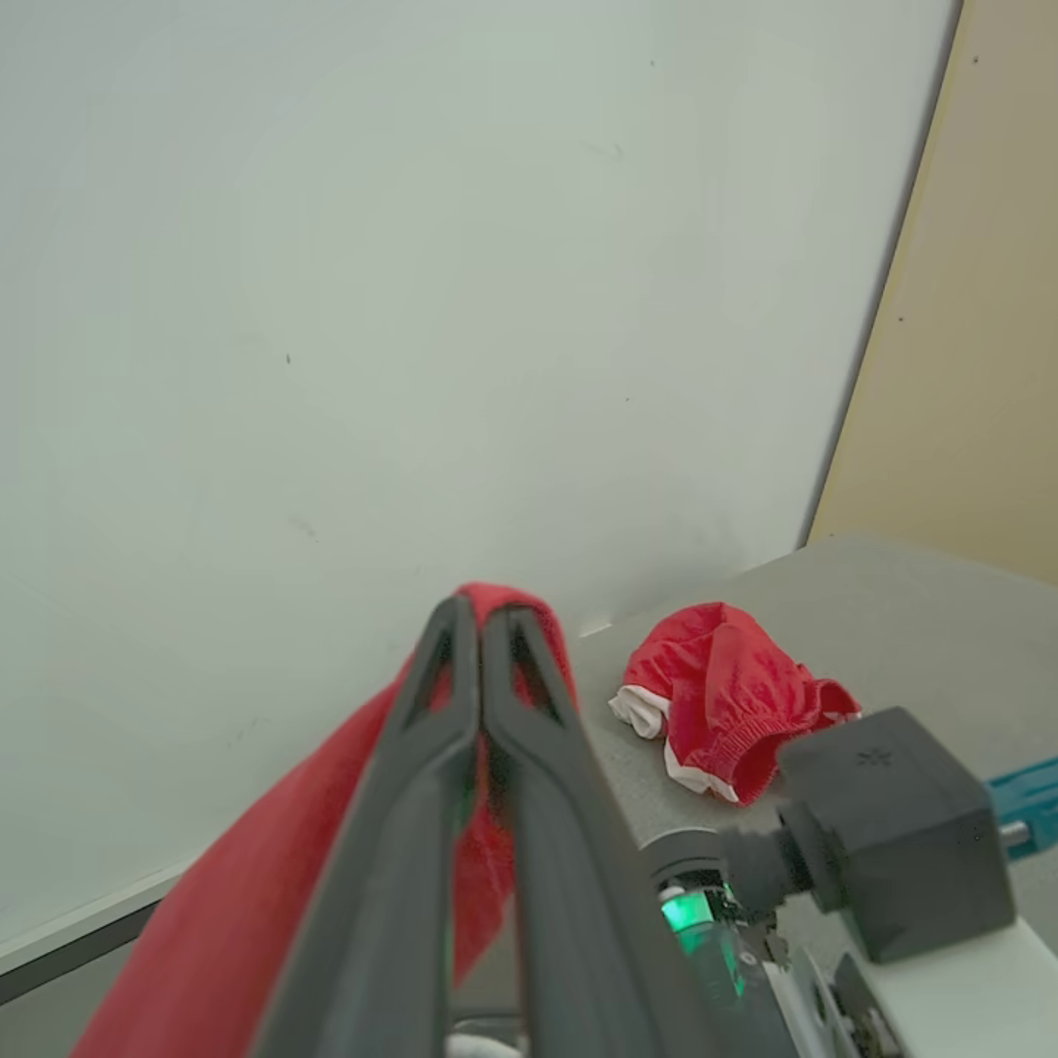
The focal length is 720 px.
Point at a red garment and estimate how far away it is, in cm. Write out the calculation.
Position in the image: (745, 692)
Opposite edges: (683, 765), (775, 645)
Apparent span = sqrt((775 - 683)^2 + (765 - 645)^2) = 151 px
True span: about 11.2 cm
Distance = focal length * true span / apparent span = 720 * 11.2 / 151 = 53.4 cm
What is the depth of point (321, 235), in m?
0.637
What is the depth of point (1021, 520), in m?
1.285
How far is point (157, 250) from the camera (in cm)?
54.8
